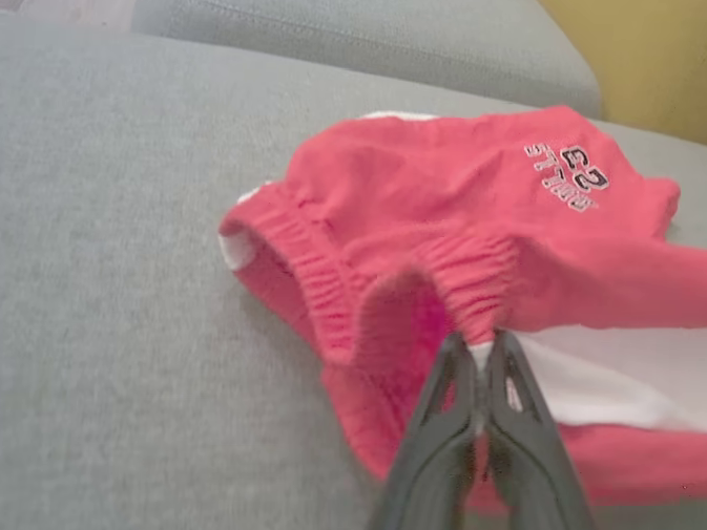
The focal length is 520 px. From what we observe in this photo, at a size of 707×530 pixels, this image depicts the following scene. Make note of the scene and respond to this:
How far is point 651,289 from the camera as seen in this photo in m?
0.108

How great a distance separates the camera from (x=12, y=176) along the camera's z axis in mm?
259

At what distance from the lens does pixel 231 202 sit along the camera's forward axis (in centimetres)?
26.9

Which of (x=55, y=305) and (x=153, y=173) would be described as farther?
(x=153, y=173)

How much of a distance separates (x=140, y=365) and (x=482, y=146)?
0.729 ft

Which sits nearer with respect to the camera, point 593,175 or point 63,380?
point 63,380

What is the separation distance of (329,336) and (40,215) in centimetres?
15.0

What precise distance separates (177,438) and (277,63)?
296 millimetres

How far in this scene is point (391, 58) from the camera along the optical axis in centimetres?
58.0

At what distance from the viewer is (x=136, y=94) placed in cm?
32.6

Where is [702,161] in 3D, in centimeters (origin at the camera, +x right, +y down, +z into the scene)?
(34.7, -10.9, 45.9)

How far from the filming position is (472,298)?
3.85 inches

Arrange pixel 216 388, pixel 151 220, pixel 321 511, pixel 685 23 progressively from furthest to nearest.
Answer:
pixel 685 23 → pixel 151 220 → pixel 216 388 → pixel 321 511

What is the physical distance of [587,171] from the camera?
328 millimetres

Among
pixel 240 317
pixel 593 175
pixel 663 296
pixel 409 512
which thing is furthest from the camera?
pixel 593 175

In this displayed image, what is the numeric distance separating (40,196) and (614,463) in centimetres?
25.0

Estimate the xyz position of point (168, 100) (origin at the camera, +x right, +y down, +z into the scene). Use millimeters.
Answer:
(-101, -93, 327)

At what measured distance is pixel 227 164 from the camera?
290 mm

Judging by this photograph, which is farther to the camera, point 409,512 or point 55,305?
point 55,305

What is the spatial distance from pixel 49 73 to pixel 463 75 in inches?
16.33

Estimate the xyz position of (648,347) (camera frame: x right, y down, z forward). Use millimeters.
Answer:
(71, 20, 112)

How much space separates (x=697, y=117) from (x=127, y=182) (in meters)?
0.676

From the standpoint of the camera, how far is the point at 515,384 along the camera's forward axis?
0.085m
